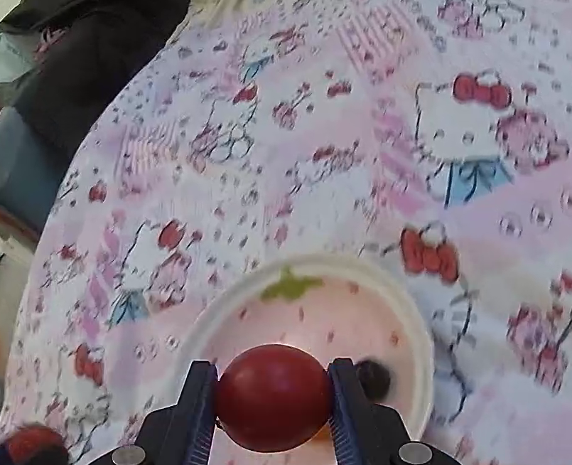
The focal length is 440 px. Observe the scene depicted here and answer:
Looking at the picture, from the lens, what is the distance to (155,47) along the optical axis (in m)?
1.04

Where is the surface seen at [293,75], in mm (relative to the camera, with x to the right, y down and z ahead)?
(10, -184, 493)

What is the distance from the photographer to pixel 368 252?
0.983 ft

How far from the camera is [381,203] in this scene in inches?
12.15

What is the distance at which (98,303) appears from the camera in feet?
1.37

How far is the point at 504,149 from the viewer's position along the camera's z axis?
10.96 inches

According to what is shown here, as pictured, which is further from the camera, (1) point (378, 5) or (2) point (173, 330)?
(1) point (378, 5)

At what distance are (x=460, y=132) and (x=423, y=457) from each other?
0.29 meters

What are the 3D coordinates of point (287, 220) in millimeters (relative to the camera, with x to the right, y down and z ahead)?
(1, -10, 360)

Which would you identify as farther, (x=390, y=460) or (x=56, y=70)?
(x=56, y=70)

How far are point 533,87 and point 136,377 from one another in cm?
41.2

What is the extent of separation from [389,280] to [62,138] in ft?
1.94

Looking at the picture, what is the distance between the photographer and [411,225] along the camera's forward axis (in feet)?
0.93

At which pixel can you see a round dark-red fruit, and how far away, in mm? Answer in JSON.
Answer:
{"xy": [271, 407], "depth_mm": 107}

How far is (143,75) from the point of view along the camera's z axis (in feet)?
2.18

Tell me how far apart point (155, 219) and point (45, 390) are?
0.738 feet

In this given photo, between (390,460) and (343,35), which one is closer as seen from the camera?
(390,460)

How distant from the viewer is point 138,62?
0.99 metres
